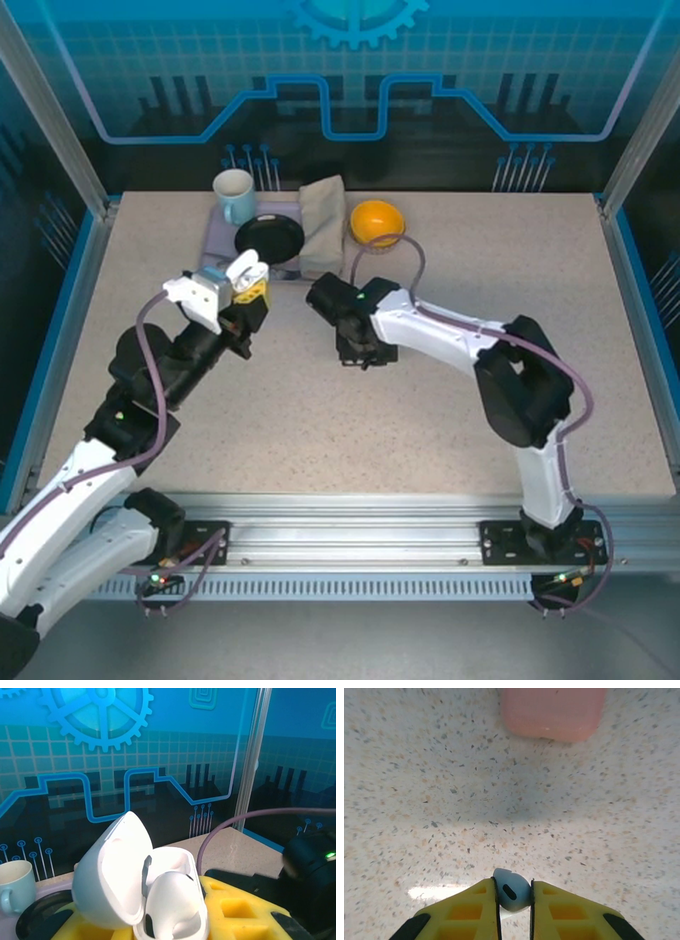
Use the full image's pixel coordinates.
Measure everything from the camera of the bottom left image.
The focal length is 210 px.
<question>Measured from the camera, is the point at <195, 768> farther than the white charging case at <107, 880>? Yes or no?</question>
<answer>Yes</answer>
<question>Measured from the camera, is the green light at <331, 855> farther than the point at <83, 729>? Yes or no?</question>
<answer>No</answer>
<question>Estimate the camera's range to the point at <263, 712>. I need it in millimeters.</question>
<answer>779 mm</answer>
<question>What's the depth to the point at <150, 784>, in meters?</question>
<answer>0.664 m</answer>
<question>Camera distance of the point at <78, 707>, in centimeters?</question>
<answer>48.6 cm</answer>
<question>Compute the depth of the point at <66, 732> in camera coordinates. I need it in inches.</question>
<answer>19.2 in</answer>
